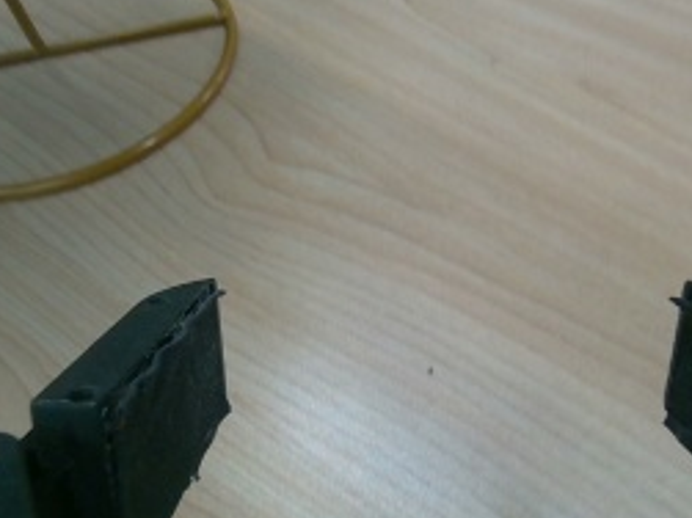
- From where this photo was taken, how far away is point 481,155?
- 22.0 centimeters, roughly.
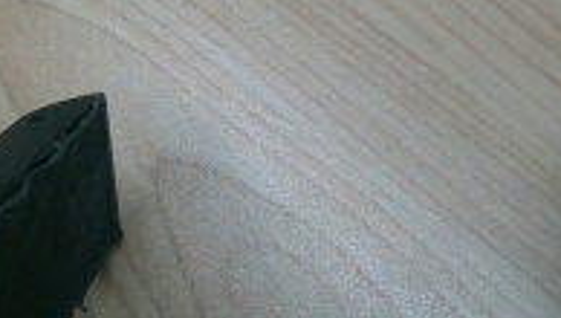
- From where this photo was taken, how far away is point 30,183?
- 6.9 centimeters, roughly.
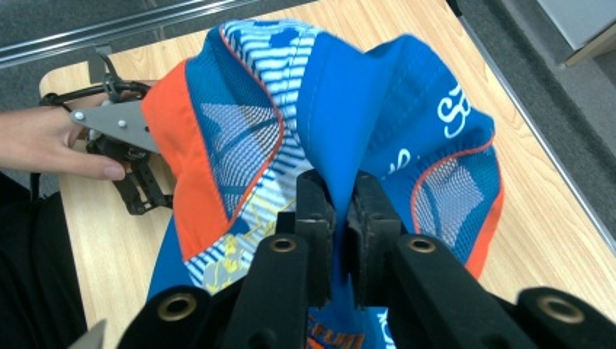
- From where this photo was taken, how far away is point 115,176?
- 28.5 centimeters, roughly.
